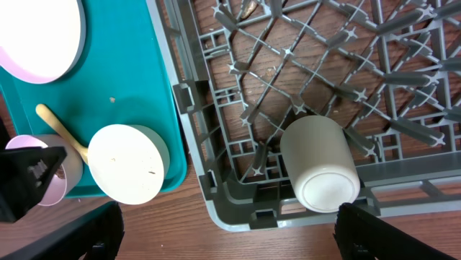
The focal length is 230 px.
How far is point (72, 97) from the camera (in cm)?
37.2
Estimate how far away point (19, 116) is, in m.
0.398
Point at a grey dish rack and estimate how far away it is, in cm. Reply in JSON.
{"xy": [245, 201], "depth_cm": 28.4}
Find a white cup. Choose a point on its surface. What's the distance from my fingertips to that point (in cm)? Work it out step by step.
Where the fingertips would meet: at (227, 215), depth ≈ 9.5 cm
White cup: at (315, 152), depth ≈ 21.3 cm
Ahead = object depth - fingertip depth = 21.3 - 9.5 = 11.8 cm
Right of the fingertips ≈ 8.0 cm
Down from the fingertips ≈ -1.4 cm
Straight-line distance = √(ahead² + right² + down²) = √(11.8² + 8.0² + (-1.4)²) = 14.3 cm
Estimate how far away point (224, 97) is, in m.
0.312
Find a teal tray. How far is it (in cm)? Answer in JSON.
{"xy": [119, 72], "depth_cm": 34.3}
